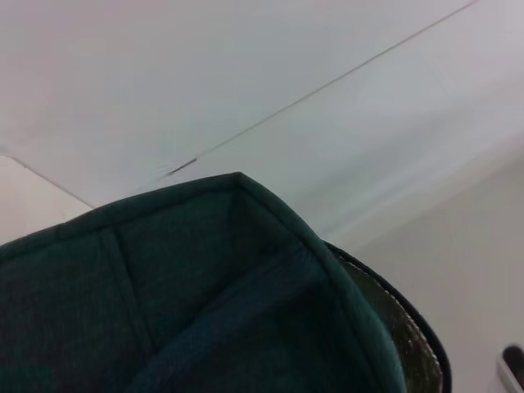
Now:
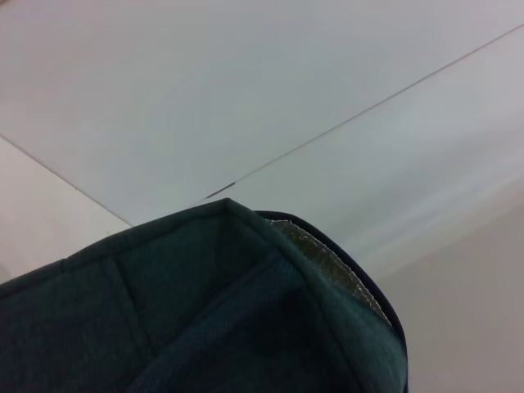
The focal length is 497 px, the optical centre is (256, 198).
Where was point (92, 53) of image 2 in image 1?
[30, 22]
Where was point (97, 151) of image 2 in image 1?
[42, 128]
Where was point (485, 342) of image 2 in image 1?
[444, 313]
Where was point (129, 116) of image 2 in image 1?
[75, 90]
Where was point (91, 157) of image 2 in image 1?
[35, 134]
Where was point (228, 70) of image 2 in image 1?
[178, 41]
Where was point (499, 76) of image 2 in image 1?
[456, 51]
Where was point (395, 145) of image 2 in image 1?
[355, 121]
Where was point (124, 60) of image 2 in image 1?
[64, 30]
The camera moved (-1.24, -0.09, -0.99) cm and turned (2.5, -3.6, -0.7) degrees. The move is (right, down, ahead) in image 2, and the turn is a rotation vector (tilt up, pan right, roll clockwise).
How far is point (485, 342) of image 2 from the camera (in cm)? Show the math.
In image 1: (444, 313)
Lens distortion: small
With the camera's turn undone = (444, 313) rotated by (-2.5, 3.6, 0.7) degrees = (481, 342)
Parallax in x = 481 - 485 = -4 px, too small to triangulate
Depth: about 148.0 cm
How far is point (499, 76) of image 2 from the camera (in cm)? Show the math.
In image 1: (456, 51)
Lens distortion: small
With the camera's turn undone = (456, 51) rotated by (-2.5, 3.6, 0.7) degrees = (492, 73)
Parallax in x = 492 - 499 = -7 px, too small to triangulate
Depth: about 69.2 cm
